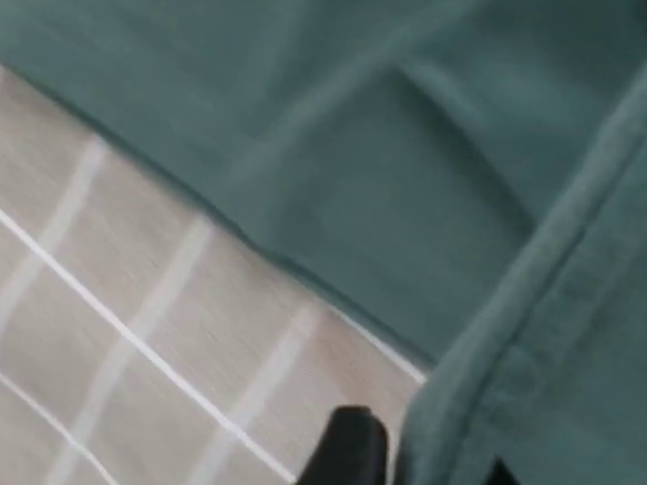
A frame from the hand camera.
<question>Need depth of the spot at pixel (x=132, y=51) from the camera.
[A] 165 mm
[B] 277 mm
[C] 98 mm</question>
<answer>[B] 277 mm</answer>
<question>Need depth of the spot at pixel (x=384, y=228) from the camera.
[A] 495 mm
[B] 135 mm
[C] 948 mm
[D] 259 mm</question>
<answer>[D] 259 mm</answer>
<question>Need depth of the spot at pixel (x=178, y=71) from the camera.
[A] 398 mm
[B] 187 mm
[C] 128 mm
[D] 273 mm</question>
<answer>[D] 273 mm</answer>
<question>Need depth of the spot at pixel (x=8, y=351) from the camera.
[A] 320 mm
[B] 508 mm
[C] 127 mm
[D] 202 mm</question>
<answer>[A] 320 mm</answer>
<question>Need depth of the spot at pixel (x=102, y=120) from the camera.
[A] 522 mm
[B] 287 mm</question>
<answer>[B] 287 mm</answer>
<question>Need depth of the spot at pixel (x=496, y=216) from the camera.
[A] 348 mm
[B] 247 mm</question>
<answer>[B] 247 mm</answer>
